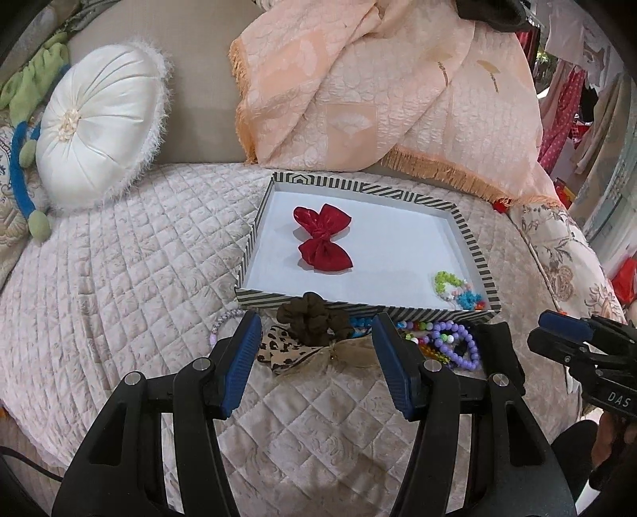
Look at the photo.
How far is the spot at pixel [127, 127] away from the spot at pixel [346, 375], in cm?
The distance separating the spot at pixel [127, 127] and the spot at pixel [346, 375] is roughly 50.2 cm.

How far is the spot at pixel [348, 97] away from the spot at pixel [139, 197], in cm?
The distance separating the spot at pixel [348, 97] and the spot at pixel [139, 197] is roughly 43.4 cm.

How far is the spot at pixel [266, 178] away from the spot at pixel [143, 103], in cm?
The distance separating the spot at pixel [266, 178] and the spot at pixel [143, 103] is roughly 28.9 cm.

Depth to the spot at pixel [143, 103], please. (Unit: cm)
The spot at pixel [143, 103] lies at roughly 28.9 cm from the camera.

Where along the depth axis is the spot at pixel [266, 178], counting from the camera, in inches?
From the lens, the spot at pixel [266, 178] is about 17.0 in away.

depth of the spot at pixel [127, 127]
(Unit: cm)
The z-distance from the camera to the spot at pixel [127, 127] is 28.5 cm.

